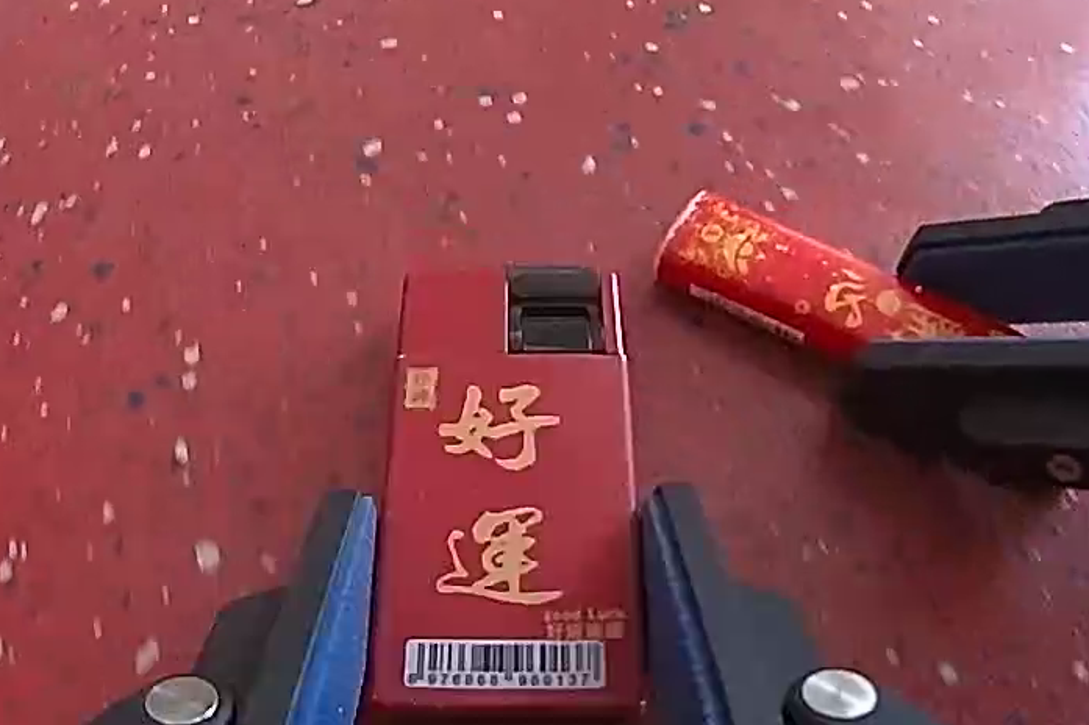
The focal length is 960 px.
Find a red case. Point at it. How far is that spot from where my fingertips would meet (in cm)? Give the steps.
Where the fingertips would meet: at (500, 529), depth ~ 13.1 cm
Red case: at (507, 575), depth ~ 11.4 cm
Ahead = object depth - fingertip depth = 11.4 - 13.1 = -1.7 cm
Right of the fingertips ~ 0.1 cm
Down from the fingertips ~ 0.2 cm
Total distance = sqrt(ahead**2 + right**2 + down**2) = sqrt((-1.7)**2 + 0.1**2 + 0.2**2) = 1.7 cm
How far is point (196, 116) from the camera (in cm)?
19.3
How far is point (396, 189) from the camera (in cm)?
17.6
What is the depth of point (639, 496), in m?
0.13
